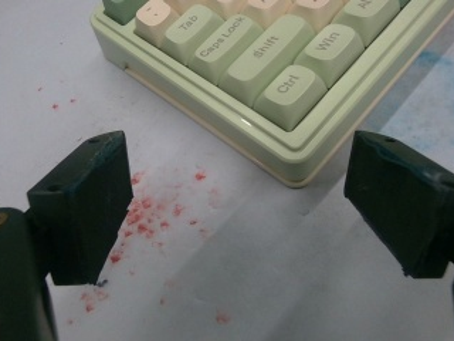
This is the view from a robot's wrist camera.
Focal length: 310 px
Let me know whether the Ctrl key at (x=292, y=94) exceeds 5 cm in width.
Nope.
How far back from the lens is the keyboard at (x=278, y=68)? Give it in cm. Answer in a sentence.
The distance from the camera to the keyboard at (x=278, y=68) is 11.8 cm.
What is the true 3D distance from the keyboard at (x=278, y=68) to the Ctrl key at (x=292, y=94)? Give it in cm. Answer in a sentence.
A string stretched from the keyboard at (x=278, y=68) to the Ctrl key at (x=292, y=94) would measure 1.6 cm.
